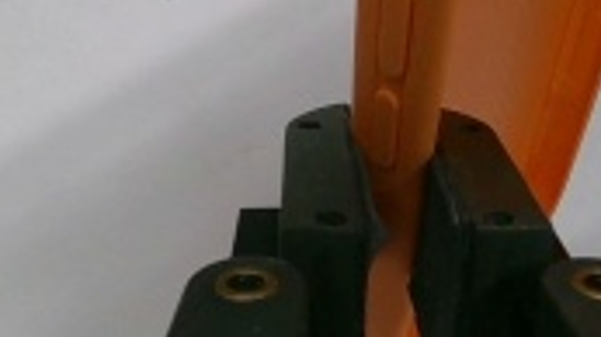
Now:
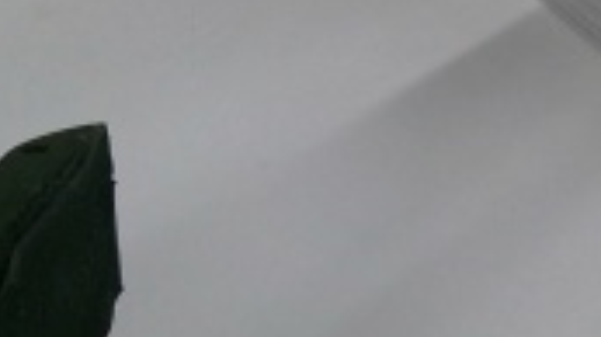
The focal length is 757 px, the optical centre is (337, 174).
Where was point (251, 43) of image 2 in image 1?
[236, 9]
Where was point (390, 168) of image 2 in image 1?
hidden
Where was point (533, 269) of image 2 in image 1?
hidden
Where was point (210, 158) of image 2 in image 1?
[192, 145]
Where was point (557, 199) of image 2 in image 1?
[577, 169]
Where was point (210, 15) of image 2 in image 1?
out of view
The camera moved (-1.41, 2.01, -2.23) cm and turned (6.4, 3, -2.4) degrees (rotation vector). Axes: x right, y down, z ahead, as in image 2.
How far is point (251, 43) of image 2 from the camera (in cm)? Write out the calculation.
In image 1: (236, 9)
Lens distortion: small
With the camera's turn undone = (236, 9) rotated by (-6.4, -3, 2.4) degrees = (203, 90)
Parallax in x = 203 − 251 = -48 px
Pixels from centre = 203 − 337 = -134 px
Depth = (focal length × move right − pixels from centre × move ahead) / parallax = (757 × (-1.41) − (-134) × (-2.23)) / (-48) = (-1067.37 − 298.82) / (-48) = -1366.19 / (-48) = 28.5 cm
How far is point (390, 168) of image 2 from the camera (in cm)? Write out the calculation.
In image 1: hidden, so can't triangulate
Depth ≈ 26.1 cm
